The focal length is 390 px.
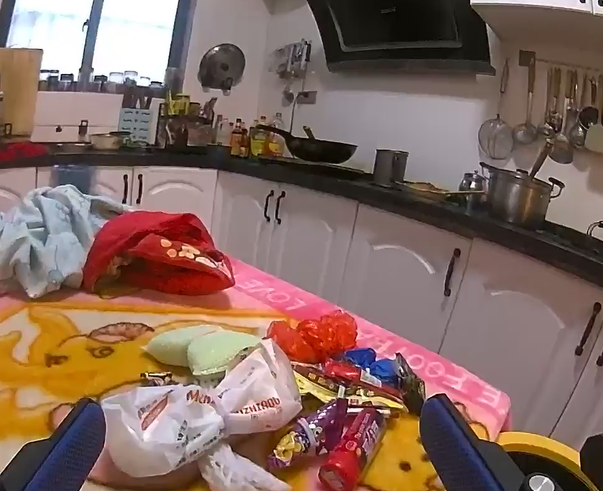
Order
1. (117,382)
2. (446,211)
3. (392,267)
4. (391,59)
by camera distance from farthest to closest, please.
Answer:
(391,59), (392,267), (446,211), (117,382)

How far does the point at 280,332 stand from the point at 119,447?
250mm

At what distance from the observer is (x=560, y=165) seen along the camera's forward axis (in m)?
1.165

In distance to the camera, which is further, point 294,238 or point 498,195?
point 294,238

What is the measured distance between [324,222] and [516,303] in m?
0.688

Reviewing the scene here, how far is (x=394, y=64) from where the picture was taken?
159.9 centimetres

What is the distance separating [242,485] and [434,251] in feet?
2.921

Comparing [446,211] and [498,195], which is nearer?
[446,211]

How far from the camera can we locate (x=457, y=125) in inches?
57.47

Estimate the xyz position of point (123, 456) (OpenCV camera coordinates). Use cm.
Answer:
(-11.4, 13.4, 20.2)

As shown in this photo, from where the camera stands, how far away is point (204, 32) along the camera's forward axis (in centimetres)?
205.9

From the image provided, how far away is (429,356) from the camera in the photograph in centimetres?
53.3

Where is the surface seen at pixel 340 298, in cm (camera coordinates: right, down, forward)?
(13.1, 17.0, 125.9)

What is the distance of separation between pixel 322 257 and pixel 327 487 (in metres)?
1.064

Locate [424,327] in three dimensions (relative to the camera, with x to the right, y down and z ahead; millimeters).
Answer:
(347, 216, 1020)

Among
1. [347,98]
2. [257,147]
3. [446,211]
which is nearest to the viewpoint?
[446,211]

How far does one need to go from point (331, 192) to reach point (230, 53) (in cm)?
143.2

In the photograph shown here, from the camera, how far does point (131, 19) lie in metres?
1.853

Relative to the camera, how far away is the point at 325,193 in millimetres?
1292

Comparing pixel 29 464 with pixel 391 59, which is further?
pixel 391 59

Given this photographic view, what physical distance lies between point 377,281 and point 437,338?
0.254 m

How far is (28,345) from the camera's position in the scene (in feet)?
1.160

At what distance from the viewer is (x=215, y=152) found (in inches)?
75.73
